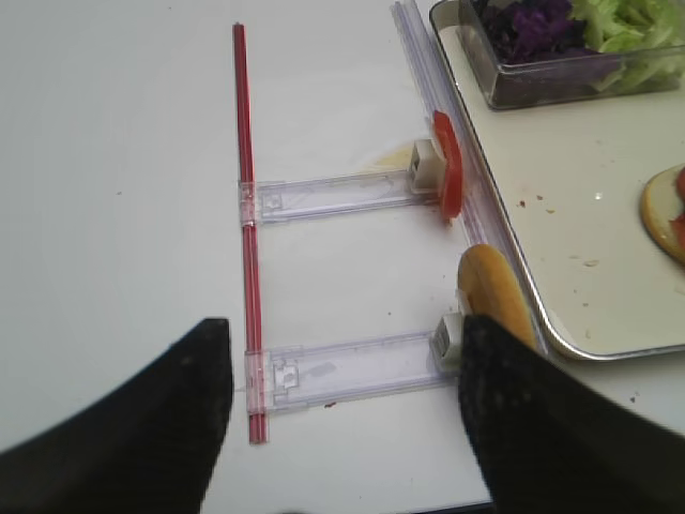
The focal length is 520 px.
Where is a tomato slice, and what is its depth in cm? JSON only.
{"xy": [450, 177], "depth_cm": 35.4}
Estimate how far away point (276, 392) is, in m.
0.326
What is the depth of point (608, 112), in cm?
45.3
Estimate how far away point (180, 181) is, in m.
0.419
